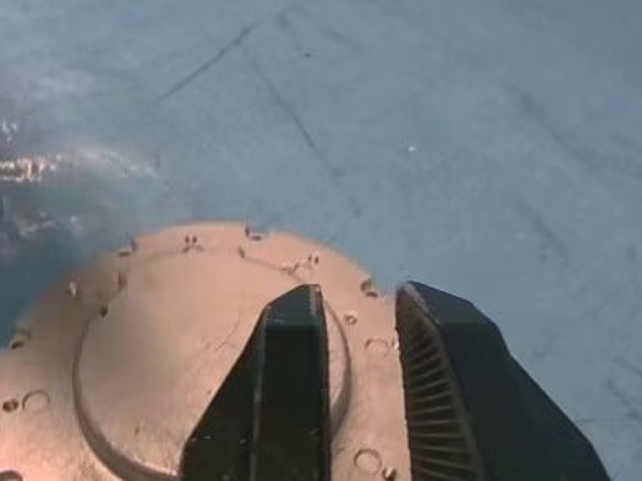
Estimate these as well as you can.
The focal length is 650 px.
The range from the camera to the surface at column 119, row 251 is 164 millimetres.
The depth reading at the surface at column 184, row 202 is 231 millimetres.
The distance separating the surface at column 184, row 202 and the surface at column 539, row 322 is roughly 126 millimetres.
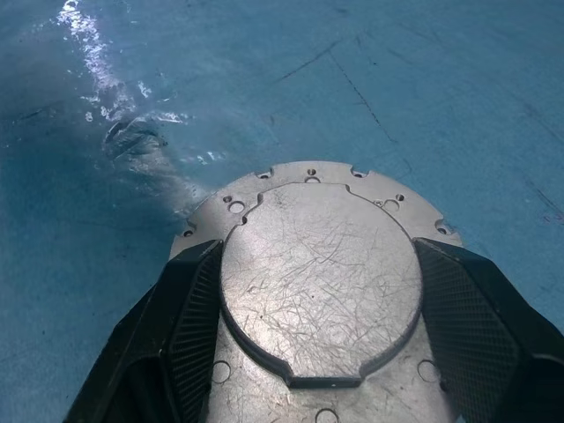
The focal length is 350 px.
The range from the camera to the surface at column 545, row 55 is 234 millimetres.
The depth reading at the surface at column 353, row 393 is 80 millimetres.
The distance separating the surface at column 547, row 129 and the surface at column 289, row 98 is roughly 146 millimetres.
